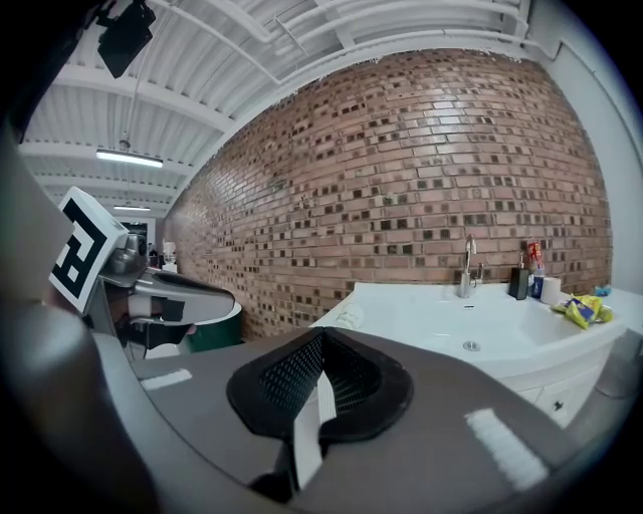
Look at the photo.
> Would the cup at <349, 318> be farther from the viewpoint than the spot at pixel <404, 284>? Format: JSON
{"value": false}
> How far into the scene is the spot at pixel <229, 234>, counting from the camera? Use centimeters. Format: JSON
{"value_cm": 137.6}
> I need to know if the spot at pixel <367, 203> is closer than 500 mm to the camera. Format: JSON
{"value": false}
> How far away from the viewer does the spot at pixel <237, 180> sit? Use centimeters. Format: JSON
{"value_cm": 132.4}
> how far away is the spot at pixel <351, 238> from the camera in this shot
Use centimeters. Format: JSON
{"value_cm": 79.0}
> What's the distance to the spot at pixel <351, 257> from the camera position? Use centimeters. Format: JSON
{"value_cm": 79.3}
